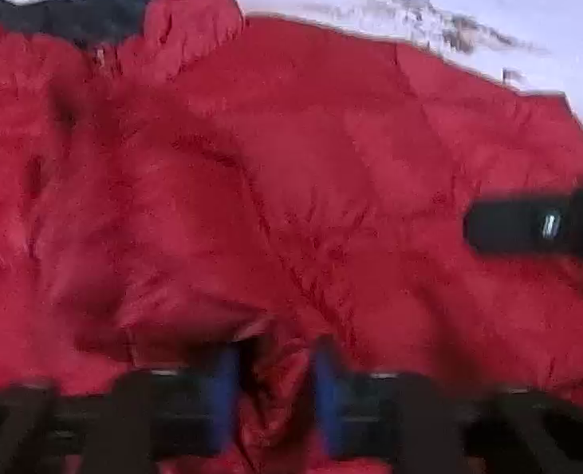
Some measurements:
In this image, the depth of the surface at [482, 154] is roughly 9.6 inches.
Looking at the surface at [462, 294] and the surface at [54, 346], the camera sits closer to the surface at [54, 346].
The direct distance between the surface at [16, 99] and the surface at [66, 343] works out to 4.7 inches.
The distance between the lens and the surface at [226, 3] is 11.1 inches.
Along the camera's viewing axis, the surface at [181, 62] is 10.0 inches out.
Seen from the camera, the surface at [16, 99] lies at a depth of 8.3 inches.
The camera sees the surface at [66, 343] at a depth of 5.4 inches.
